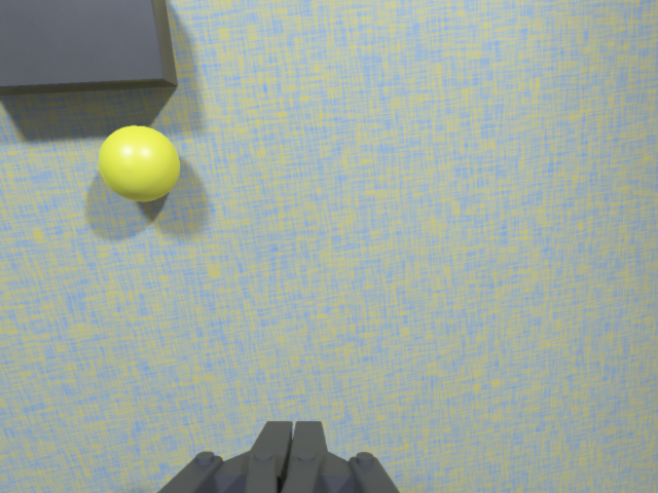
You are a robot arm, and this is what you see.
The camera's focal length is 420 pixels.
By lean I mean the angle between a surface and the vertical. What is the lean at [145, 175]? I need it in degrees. 65
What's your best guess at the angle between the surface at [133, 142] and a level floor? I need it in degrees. 38
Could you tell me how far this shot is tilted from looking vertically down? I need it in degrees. 16
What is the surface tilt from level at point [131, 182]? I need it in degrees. 24
